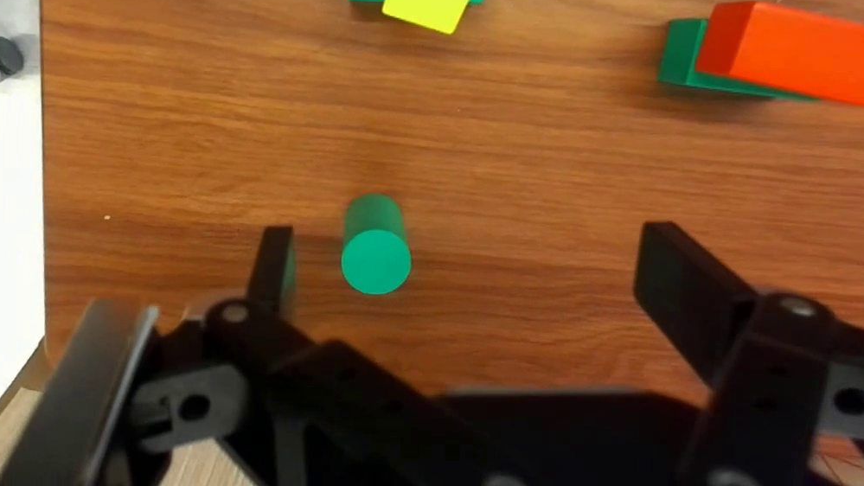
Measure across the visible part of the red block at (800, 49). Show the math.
Real size ≈ 3.1 cm
Edge pixels: (791, 91), (809, 12)
Size in the image = √((809 - 791)² + (91 - 12)²) = 81 px
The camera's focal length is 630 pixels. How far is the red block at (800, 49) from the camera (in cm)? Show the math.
Distance from the camera = focal length × real size / size in the image = 630 × 3.1 / 81 = 24.1 cm
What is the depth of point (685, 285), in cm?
13.9
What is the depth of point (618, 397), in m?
0.096
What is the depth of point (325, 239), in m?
0.340
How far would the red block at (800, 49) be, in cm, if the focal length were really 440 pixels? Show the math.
Distance from the camera = focal length × real size / size in the image = 440 × 3.1 / 81 = 16.8 cm
